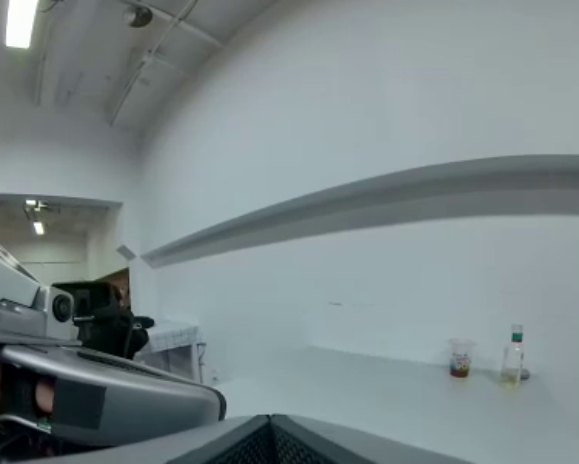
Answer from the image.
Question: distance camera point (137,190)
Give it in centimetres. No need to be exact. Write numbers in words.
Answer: two hundred fifty-three centimetres

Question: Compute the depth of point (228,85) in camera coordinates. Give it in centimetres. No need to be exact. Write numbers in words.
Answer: one hundred sixty-three centimetres

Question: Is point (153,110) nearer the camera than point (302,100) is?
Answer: no

